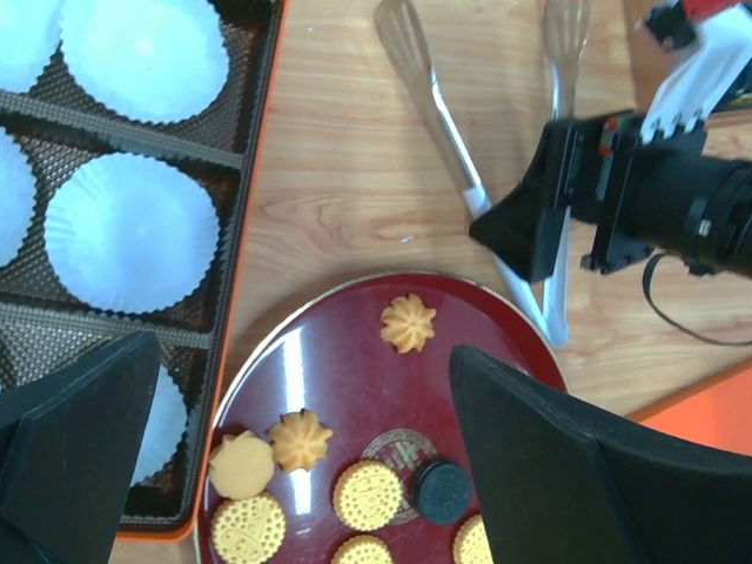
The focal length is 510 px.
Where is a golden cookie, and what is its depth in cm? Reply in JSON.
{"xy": [248, 522], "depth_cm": 32.3}
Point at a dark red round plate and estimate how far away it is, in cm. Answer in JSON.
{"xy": [324, 367], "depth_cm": 35.2}
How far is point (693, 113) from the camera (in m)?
0.28
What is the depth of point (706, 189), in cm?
26.2
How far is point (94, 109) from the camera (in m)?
0.29
